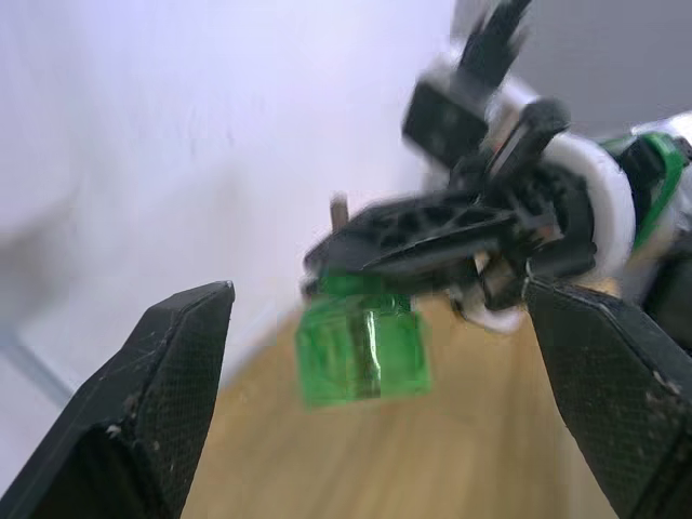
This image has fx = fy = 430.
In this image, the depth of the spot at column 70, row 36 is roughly 15 centimeters.
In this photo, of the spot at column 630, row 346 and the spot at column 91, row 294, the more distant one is the spot at column 91, row 294.
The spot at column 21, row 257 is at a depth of 15 centimeters.
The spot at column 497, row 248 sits 14 centimeters from the camera.
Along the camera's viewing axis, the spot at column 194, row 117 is 21 centimeters out.
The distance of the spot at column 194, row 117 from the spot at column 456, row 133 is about 13 centimeters.
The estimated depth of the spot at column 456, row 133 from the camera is 18 centimeters.
